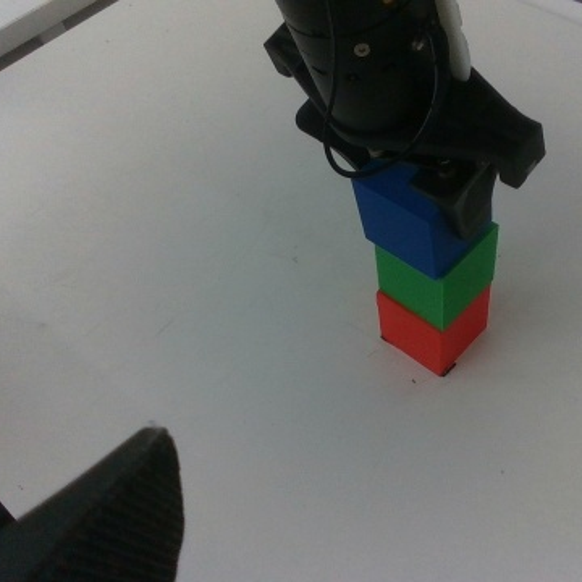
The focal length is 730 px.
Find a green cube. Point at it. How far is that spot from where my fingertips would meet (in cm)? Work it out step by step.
Where the fingertips would meet: at (403, 484), depth ~ 11.9 cm
Green cube: at (435, 298), depth ~ 39.8 cm
Forward = object depth - fingertip depth = 39.8 - 11.9 = 27.9 cm
Right of the fingertips ~ 3.3 cm
Down from the fingertips ~ -2.7 cm
Total distance = sqrt(forward**2 + right**2 + down**2) = sqrt(27.9**2 + 3.3**2 + (-2.7)**2) = 28.2 cm
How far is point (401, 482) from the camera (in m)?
0.429
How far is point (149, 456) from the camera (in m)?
0.103
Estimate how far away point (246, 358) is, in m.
0.487
